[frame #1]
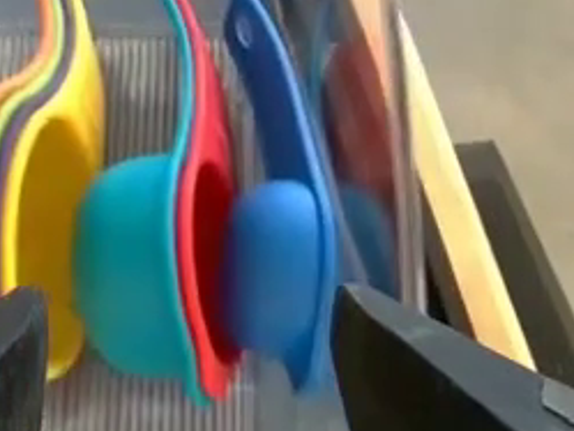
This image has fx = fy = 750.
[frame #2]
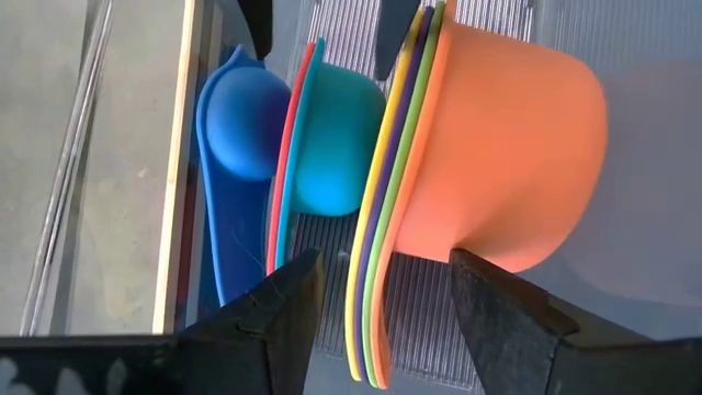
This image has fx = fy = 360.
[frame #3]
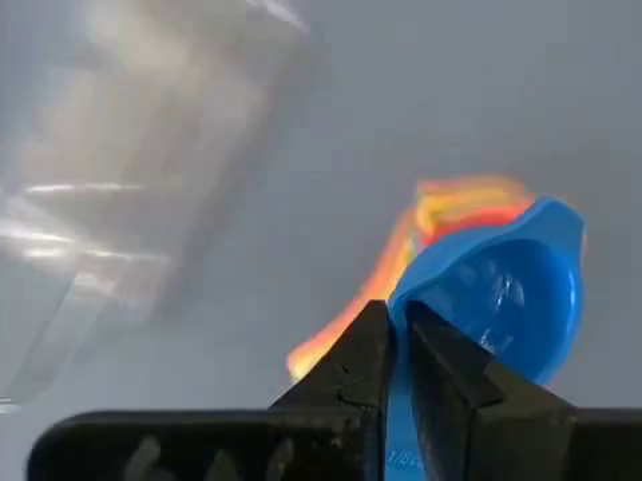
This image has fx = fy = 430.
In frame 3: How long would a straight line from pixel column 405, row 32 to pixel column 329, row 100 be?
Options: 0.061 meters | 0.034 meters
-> 0.061 meters
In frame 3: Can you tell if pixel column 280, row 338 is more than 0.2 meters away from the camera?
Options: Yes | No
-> Yes
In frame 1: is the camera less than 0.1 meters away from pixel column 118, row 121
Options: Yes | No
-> No
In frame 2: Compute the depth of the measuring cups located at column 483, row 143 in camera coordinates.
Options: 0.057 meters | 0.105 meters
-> 0.105 meters
